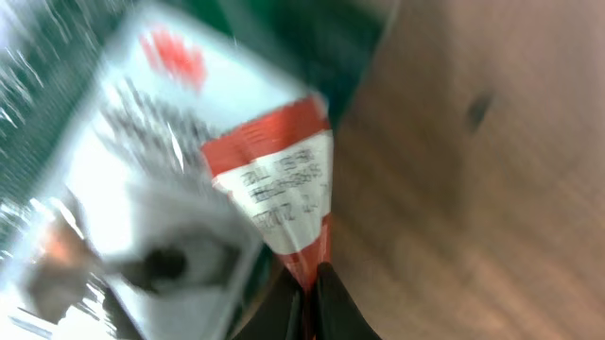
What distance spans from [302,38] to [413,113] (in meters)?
0.055

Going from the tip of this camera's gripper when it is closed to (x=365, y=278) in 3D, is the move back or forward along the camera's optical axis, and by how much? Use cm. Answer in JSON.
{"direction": "forward", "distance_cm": 3.0}

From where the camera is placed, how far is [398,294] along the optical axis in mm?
130

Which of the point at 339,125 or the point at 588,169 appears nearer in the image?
the point at 339,125

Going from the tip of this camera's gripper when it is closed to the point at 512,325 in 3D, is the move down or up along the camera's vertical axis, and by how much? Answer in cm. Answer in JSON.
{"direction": "down", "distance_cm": 4.3}

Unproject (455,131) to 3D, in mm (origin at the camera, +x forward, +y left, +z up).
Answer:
(134, -66, 17)

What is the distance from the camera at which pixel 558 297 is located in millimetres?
159

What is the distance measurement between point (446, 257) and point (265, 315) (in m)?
0.103

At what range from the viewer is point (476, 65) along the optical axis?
13.6 cm

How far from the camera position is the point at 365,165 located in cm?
12.2

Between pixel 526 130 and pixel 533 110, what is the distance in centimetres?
1.1

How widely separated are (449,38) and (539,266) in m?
0.122

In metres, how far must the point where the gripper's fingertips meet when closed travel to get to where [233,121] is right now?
0.054

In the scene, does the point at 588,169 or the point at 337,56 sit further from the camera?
the point at 588,169

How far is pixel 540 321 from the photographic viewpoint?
15.6 cm

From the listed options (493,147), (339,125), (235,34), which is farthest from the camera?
(493,147)

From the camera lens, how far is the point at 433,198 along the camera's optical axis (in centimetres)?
13.3

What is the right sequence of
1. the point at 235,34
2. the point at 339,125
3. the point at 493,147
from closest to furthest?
the point at 235,34 < the point at 339,125 < the point at 493,147

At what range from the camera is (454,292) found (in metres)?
0.139

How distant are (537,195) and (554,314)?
0.215 feet

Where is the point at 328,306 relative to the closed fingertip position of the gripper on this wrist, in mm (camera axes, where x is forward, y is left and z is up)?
(-29, -6, 4)

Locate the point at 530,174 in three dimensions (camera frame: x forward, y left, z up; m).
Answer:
(0.149, -0.111, -0.002)

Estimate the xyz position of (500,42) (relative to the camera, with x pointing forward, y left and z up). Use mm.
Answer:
(139, -89, 59)

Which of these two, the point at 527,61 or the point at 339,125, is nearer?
the point at 339,125

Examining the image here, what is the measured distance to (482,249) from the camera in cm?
14.2

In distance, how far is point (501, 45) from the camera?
0.139 meters

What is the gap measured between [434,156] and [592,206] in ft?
0.348
